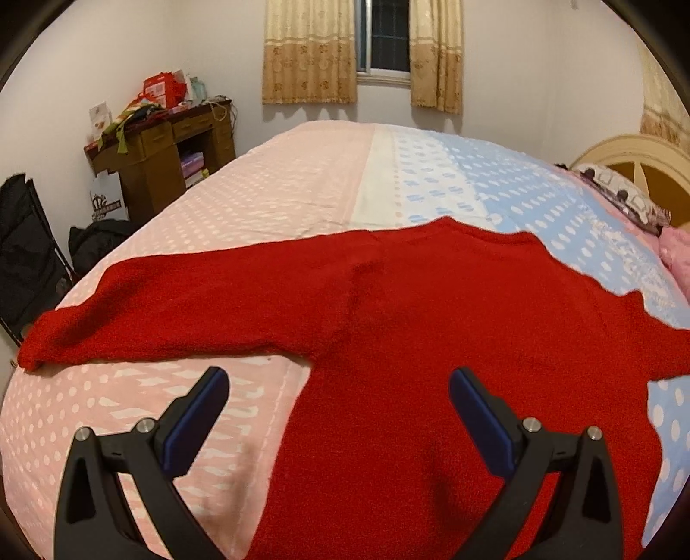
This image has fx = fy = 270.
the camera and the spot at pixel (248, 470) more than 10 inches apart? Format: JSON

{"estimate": false}

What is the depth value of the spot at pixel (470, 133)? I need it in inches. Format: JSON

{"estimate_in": 67.4}

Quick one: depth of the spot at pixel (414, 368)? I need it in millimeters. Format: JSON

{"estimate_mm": 177}

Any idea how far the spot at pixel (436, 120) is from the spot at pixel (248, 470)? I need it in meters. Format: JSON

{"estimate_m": 2.371}

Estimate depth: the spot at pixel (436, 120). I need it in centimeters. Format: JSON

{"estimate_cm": 171.5}

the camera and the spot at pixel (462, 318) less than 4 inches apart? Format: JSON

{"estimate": false}

